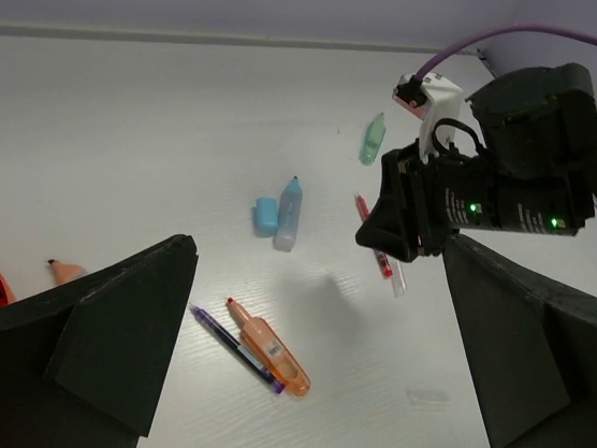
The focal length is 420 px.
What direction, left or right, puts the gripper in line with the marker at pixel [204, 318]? Left
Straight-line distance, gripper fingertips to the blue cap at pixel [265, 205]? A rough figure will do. 0.35 m
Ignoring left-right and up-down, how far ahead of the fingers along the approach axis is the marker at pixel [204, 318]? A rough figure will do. 0.08 m
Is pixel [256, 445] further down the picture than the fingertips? Yes
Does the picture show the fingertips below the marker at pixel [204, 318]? No
